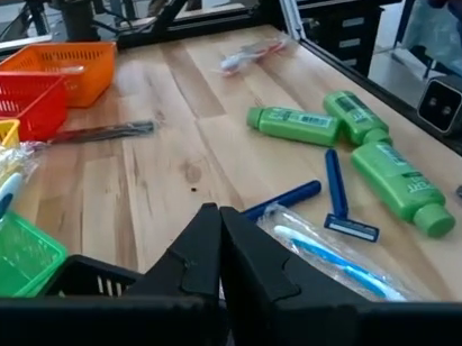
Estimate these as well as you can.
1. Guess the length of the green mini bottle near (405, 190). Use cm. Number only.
10.1
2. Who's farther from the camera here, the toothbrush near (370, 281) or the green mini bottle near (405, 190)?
green mini bottle
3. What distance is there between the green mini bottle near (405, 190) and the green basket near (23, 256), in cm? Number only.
30.4
